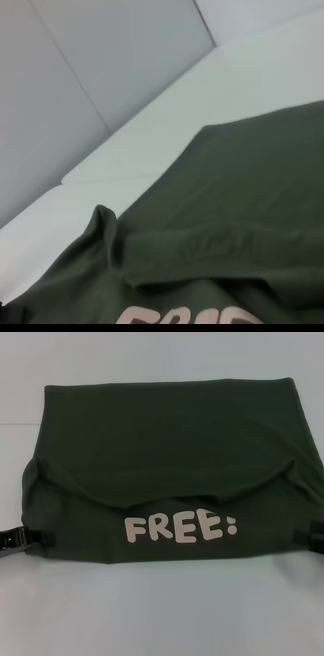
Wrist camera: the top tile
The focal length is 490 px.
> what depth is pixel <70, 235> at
~701 mm
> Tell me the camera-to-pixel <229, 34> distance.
~1259 mm
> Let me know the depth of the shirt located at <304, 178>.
~488 mm
